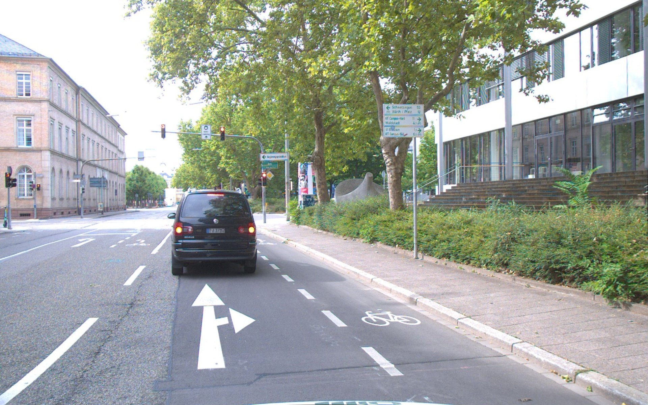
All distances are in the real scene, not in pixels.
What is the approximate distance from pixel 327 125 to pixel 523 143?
15389 millimetres

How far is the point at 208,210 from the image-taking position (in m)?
10.8

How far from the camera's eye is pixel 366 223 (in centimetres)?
1729

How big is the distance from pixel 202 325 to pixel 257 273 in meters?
4.84

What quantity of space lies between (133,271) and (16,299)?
3.39m

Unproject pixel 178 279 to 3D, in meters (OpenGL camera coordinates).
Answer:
(-3.00, -1.52, -10.85)

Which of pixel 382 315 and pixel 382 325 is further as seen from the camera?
pixel 382 315

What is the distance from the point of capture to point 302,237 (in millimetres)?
21229

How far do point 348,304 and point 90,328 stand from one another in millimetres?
3574

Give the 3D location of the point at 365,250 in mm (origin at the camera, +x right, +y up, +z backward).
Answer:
(1016, -1357, -15232)

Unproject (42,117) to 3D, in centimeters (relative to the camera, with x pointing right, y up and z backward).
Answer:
(-2551, 688, -4845)

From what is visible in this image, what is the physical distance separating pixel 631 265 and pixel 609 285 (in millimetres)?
474

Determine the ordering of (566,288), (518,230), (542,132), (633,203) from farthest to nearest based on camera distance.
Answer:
1. (542,132)
2. (518,230)
3. (633,203)
4. (566,288)

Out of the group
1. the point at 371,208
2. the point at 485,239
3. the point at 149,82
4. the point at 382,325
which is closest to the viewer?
the point at 382,325

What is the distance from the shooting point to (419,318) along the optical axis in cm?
726

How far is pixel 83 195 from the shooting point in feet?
207

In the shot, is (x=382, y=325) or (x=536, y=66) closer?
(x=382, y=325)

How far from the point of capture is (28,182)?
48.6 meters

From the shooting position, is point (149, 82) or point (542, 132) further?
point (542, 132)

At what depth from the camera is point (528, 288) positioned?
8551mm

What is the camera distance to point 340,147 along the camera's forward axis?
2783cm

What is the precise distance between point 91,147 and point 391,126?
63.4 metres

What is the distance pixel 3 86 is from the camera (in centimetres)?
4774
